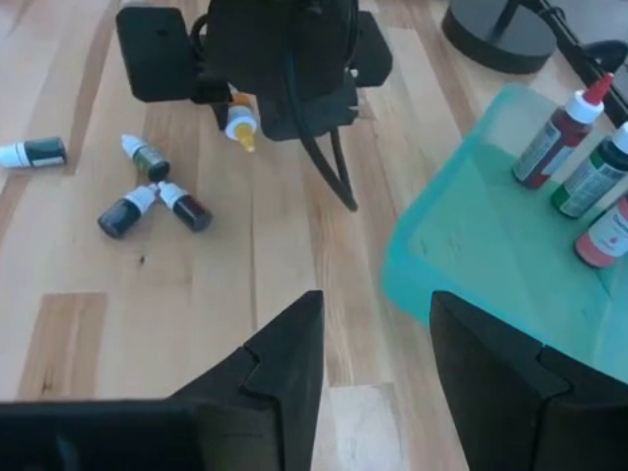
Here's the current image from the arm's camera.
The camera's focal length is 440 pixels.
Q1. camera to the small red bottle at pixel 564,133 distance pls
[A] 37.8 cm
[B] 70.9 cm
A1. [A]

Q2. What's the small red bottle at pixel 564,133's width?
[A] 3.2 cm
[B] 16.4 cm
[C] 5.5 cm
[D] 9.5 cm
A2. [A]

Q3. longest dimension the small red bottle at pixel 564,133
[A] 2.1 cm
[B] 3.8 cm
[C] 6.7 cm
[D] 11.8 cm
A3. [D]

